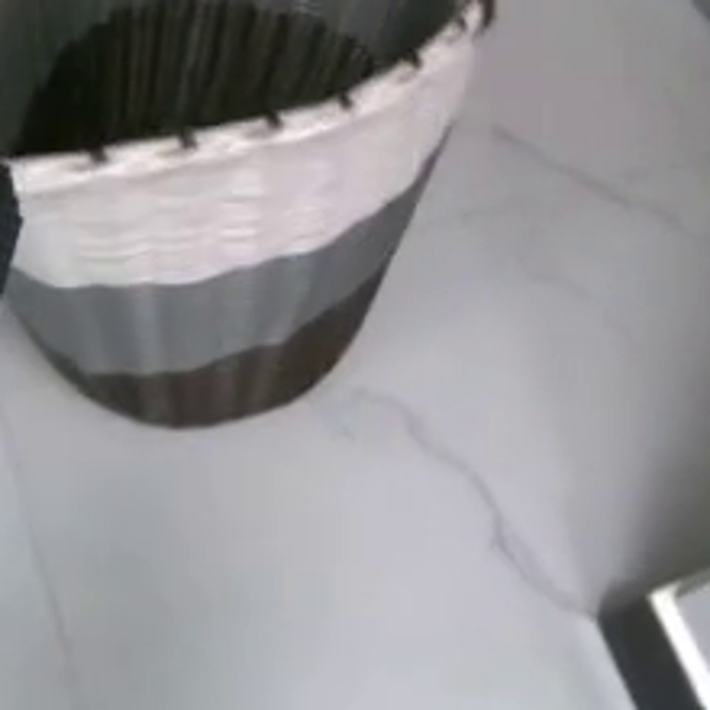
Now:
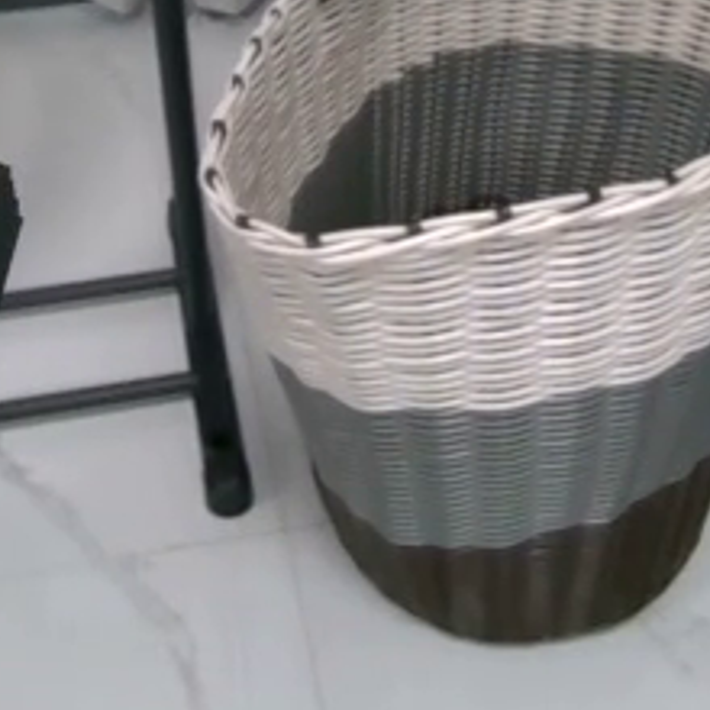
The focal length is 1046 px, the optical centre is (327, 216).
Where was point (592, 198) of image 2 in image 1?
[272, 124]
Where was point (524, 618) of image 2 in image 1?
[209, 408]
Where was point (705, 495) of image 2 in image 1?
[366, 299]
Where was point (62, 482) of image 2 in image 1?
out of view
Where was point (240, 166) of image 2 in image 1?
out of view
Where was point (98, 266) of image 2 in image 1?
out of view
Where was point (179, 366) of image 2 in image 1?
out of view
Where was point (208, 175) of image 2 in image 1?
out of view
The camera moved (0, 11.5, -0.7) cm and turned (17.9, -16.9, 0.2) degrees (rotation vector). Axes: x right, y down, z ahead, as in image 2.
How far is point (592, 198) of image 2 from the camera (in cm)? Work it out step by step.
Same point in image 1: (272, 124)
Lens distortion: small
Without the rotation = (272, 124) rotated by (-17.9, 16.9, -0.2) degrees = (591, 459)
Parallax in y = 459 - 198 = 261 px
Pixels from centre = 459 - 216 = 243 px
Depth = (focal length * move down - pixels from centre * move ahead) / parallax = (1046 * 11.5 - 243 * (-0.7)) / 261 = (12029 - (-170.1)) / 261 = 12199.1 / 261 = 46.7 cm
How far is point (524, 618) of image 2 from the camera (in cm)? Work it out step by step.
Same point in image 1: (209, 408)
Lens distortion: small
Without the rotation = (209, 408) rotated by (-17.9, 16.9, -0.2) degrees = (529, 786)
Parallax in y = 786 - 618 = 168 px
Pixels from centre = 786 - 216 = 570 px
Depth = (focal length * move down - pixels from centre * move ahead) / parallax = (1046 * 11.5 - 570 * (-0.7)) / 168 = (12029 - (-399)) / 168 = 12428 / 168 = 74.0 cm
